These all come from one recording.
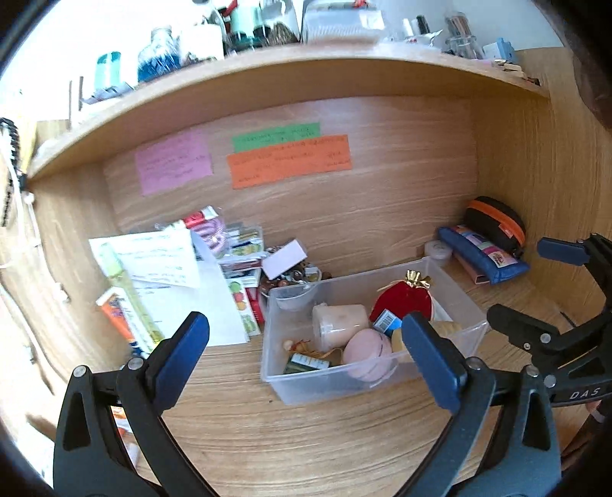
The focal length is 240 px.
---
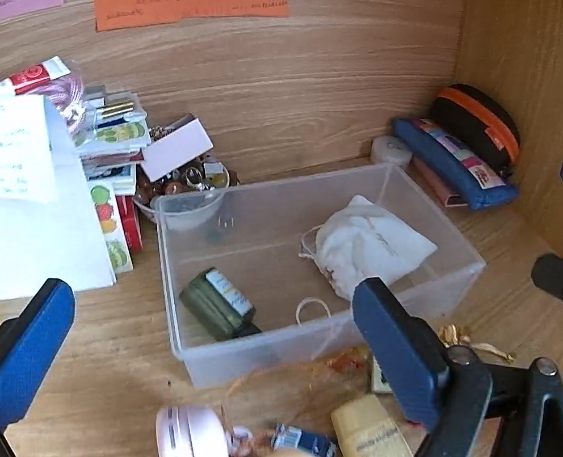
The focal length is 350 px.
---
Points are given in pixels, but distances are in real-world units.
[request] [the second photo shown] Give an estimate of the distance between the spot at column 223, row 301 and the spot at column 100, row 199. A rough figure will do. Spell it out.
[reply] fourteen centimetres
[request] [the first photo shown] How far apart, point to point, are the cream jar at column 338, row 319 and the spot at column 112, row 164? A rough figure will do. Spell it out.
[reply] forty-nine centimetres
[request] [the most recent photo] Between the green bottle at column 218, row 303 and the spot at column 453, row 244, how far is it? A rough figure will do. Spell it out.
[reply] twenty-two centimetres
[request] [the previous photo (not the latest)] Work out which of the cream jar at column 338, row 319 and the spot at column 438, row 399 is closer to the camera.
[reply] the spot at column 438, row 399
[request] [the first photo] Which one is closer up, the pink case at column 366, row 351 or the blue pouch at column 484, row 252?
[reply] the pink case
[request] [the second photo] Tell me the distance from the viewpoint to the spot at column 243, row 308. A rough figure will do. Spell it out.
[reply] twenty-seven centimetres
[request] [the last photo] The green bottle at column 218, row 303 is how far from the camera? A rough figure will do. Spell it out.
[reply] twenty-six centimetres
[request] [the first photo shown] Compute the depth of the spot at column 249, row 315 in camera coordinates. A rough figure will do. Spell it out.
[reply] thirty-five centimetres
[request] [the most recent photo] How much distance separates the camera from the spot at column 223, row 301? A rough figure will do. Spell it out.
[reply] twenty-six centimetres
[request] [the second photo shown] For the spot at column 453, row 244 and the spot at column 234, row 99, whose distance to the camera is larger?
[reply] the spot at column 234, row 99
